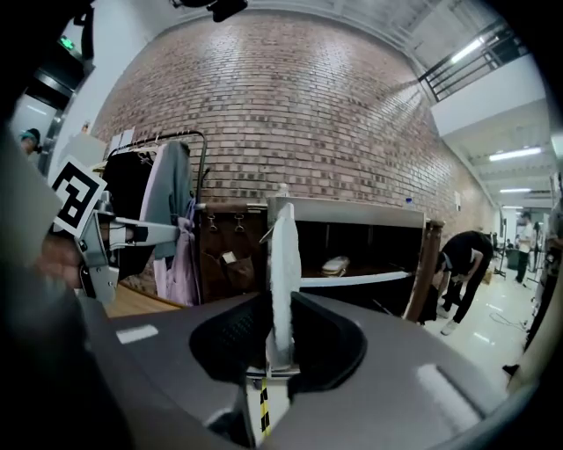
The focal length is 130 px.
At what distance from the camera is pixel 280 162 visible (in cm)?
88.6

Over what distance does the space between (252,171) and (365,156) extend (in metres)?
0.942

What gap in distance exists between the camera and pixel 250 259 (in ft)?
1.405

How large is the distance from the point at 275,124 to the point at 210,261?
1.016 meters

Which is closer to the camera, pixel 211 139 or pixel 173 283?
pixel 173 283

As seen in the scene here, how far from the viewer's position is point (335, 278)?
488mm

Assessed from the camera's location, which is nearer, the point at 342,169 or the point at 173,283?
the point at 173,283

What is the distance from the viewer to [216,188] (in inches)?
33.60

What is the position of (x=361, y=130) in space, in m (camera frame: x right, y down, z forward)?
(0.713, -0.849, 0.939)

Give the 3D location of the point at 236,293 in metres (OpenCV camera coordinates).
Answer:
(-0.178, 0.267, 0.464)

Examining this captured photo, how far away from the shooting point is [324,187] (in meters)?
0.926

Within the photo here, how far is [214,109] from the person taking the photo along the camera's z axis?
2.641 ft

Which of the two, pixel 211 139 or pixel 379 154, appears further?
pixel 379 154

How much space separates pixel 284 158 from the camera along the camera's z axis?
34.94 inches

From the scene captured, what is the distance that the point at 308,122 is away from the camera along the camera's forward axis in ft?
2.920

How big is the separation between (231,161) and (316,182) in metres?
0.621

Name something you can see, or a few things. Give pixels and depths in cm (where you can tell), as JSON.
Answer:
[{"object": "slipper", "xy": [284, 263]}, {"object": "cart shelf", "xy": [361, 281], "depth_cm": 48.5}]

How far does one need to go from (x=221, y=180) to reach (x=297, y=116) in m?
0.779
